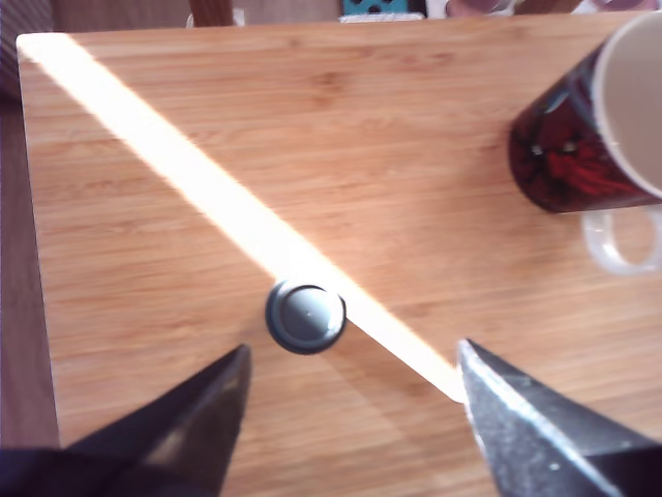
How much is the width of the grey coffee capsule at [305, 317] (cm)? 3.6
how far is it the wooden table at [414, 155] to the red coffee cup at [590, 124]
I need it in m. 0.088
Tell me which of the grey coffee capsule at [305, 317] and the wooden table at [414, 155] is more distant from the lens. wooden table
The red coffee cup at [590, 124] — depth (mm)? 197
